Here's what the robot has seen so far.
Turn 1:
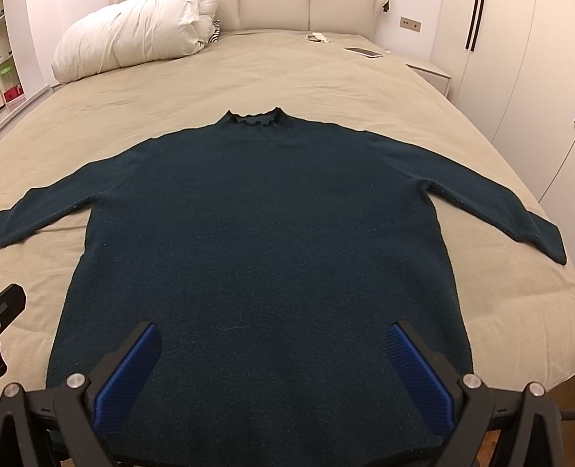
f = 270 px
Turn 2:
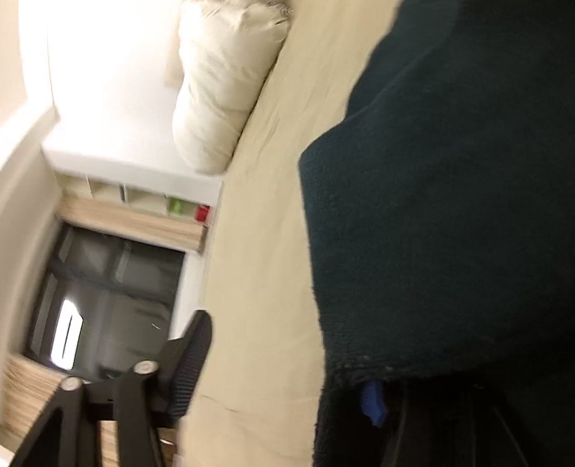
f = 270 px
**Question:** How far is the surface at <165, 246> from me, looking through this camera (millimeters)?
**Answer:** 2526 millimetres.

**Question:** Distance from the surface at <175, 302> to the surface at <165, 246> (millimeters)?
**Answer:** 566 millimetres.

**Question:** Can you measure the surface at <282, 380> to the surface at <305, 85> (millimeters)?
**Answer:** 289 millimetres.

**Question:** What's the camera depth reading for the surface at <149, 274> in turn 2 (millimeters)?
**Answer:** 2483 millimetres.

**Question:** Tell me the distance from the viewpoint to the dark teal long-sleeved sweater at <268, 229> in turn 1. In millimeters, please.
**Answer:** 311 millimetres.

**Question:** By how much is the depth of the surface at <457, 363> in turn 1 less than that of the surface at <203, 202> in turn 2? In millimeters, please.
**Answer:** 2106 millimetres.

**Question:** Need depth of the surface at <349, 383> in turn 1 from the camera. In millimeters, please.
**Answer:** 204 millimetres.

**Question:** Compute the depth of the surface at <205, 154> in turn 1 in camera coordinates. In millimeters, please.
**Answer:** 404 millimetres.

